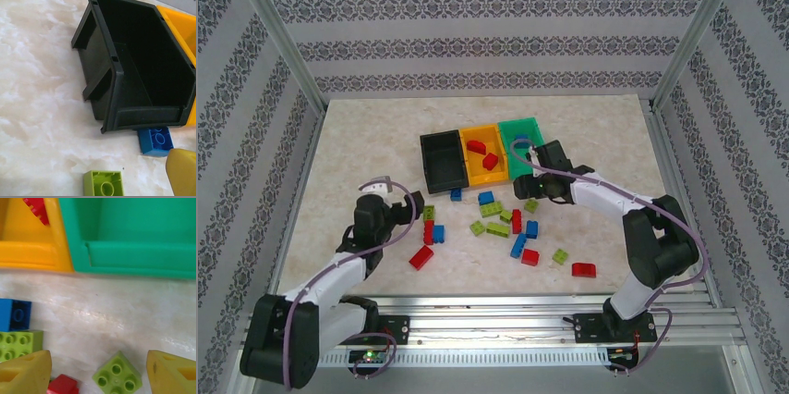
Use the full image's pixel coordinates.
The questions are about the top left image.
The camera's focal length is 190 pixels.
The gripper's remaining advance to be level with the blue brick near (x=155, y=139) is 104 mm.
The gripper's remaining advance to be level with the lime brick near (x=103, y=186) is 50 mm.
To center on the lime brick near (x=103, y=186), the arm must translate right.
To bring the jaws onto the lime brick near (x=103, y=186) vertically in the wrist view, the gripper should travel 90 mm down.
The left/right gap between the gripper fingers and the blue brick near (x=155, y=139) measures 92 mm to the right.
